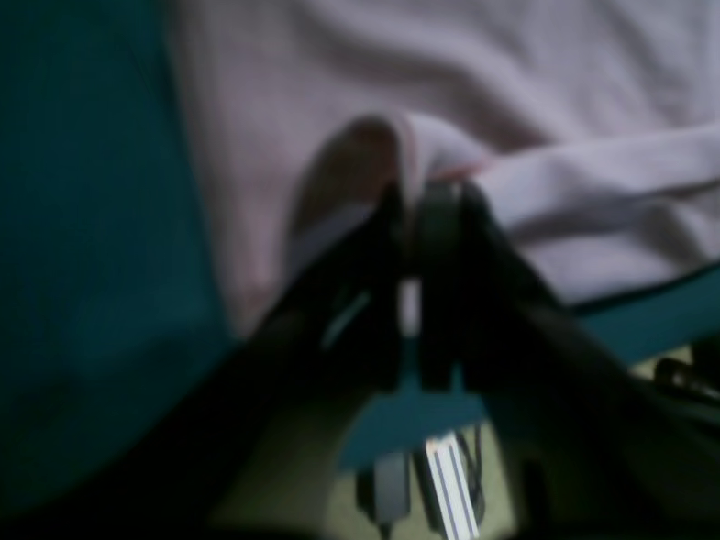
1. Which of the spot at x=679, y=135 and the spot at x=193, y=148 is at the greater distance from the camera?
The spot at x=679, y=135
2. What depth does the camera see the spot at x=141, y=233 at? (in mm)
164 mm
3. If you measured straight from the spot at x=5, y=359 to the spot at x=317, y=93 with a ruler, what would you get? (in mm)
122 mm
4. What depth does the camera see the spot at x=5, y=359 at? (in mm)
157 mm
5. If you measured straight from the spot at x=229, y=129 to the spot at x=679, y=135 with a ruler, what would you get? (in mm)
180 mm
6. Estimate the distance between the camera and the spot at x=3, y=218. (in mm)
158 mm
7. Estimate the distance between the camera and the spot at x=229, y=129. (in mm)
168 mm
8. What's the camera depth reading for the spot at x=317, y=93? (in mm)
172 mm
